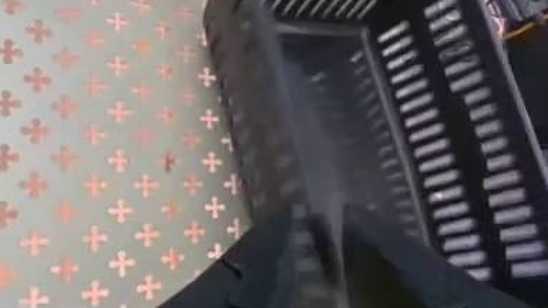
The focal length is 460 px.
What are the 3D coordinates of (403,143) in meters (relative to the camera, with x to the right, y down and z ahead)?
(0.096, -0.008, 0.342)

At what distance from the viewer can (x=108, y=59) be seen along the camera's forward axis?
30.6 cm

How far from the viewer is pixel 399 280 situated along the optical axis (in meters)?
0.07

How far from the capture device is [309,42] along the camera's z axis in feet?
1.08

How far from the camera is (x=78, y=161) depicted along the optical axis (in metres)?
0.28

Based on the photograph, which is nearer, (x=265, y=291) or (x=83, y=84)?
(x=265, y=291)

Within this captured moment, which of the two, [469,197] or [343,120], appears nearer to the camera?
[469,197]

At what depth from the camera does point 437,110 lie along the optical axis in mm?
319

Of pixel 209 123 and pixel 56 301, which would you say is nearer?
pixel 56 301

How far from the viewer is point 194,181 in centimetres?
32.0

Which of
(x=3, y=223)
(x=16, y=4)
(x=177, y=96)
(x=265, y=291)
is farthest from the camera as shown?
(x=177, y=96)

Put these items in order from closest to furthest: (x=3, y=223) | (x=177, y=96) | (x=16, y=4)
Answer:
(x=3, y=223) < (x=16, y=4) < (x=177, y=96)

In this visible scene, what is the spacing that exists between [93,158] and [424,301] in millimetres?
261

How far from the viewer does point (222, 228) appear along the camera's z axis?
32.4 cm

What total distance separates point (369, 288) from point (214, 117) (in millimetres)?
263

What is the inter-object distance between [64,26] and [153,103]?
7.3 cm

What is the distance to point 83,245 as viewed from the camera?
10.80 inches

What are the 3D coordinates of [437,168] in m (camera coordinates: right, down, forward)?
(0.115, 0.010, 0.322)

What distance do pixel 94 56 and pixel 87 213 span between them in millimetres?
101

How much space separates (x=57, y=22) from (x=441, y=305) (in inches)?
11.80

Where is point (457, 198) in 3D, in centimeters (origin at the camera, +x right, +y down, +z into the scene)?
(12.4, 3.0, 30.9)

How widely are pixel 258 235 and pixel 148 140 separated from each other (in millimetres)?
239

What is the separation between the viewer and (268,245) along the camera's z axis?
8.1 centimetres
